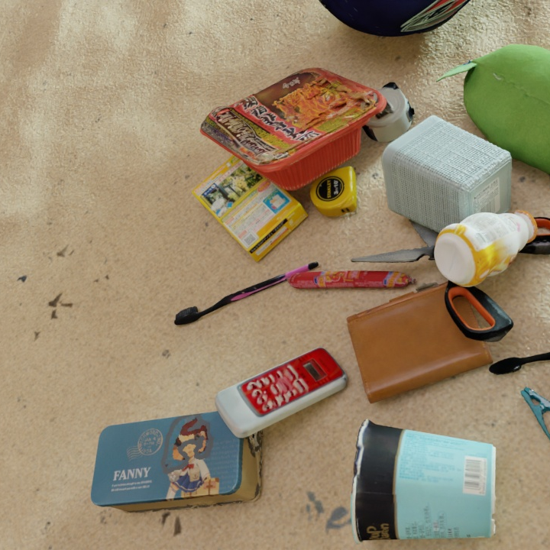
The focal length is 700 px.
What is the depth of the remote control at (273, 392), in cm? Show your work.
Edges: (221, 418), (339, 365)
Physical span across the line of sight ≈ 13.2 cm
Apparent span = √((339 - 221)² + (418 - 365)²) = 129 px
Depth = focal length · physical span / apparent span = 700 · 13.2 / 129 = 71.6 cm
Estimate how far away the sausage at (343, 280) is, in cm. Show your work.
Edges: (288, 279), (413, 279)
Physical span across the line of sight ≈ 14.2 cm
Apparent span = 413 - 288 = 125 px
Depth = focal length · physical span / apparent span = 700 · 14.2 / 125 = 79.5 cm
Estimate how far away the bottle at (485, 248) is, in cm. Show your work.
Edges: (437, 268), (534, 219)
Physical span across the line of sight ≈ 10.7 cm
Apparent span = √((534 - 437)² + (268 - 219)²) = 109 px
Depth = focal length · physical span / apparent span = 700 · 10.7 / 109 = 68.7 cm
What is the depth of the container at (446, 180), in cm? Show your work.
Edges: (382, 171), (511, 171)
Physical span across the line of sight ≈ 13.8 cm
Apparent span = 511 - 382 = 129 px
Depth = focal length · physical span / apparent span = 700 · 13.8 / 129 = 74.9 cm
